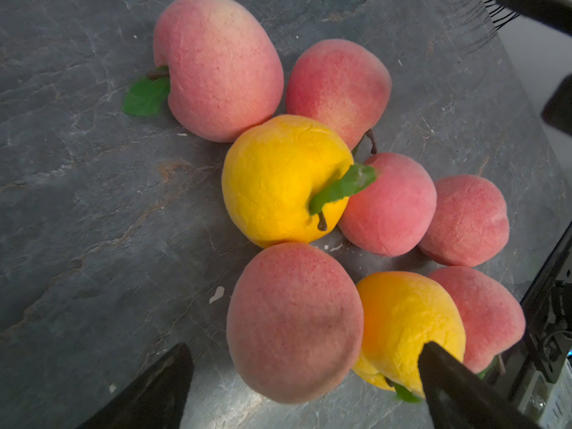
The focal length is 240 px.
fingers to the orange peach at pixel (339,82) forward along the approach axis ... 10.6 cm
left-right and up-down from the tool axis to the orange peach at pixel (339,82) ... right: 2.1 cm, up: 9.1 cm
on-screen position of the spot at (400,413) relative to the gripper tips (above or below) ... below
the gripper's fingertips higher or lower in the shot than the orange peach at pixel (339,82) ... lower
